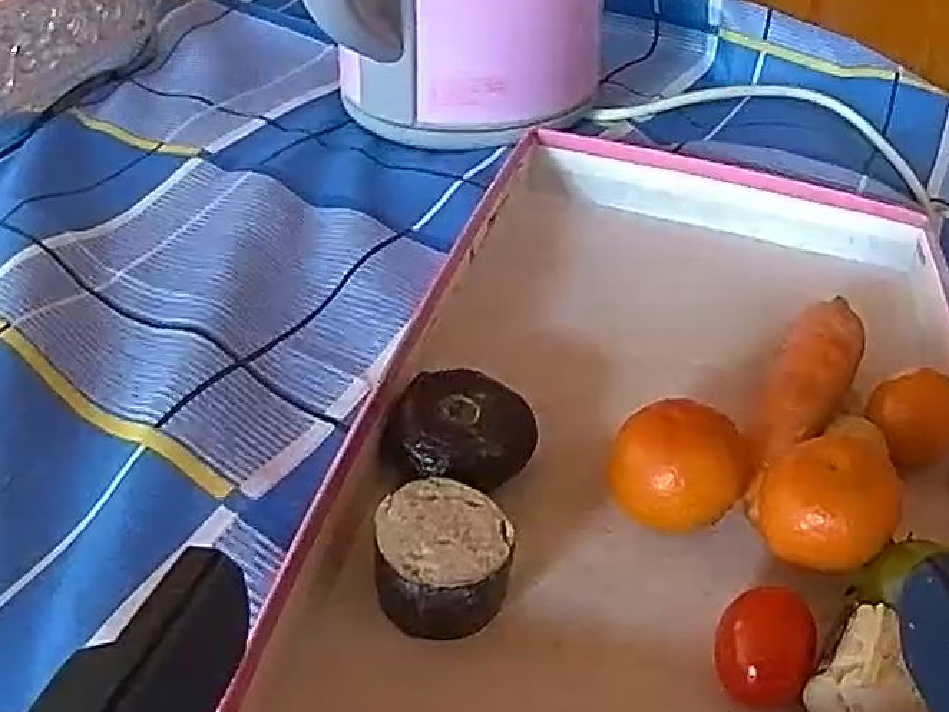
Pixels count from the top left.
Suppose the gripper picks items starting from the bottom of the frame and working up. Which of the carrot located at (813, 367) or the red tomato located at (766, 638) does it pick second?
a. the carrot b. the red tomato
a

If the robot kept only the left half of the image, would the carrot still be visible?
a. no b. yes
a

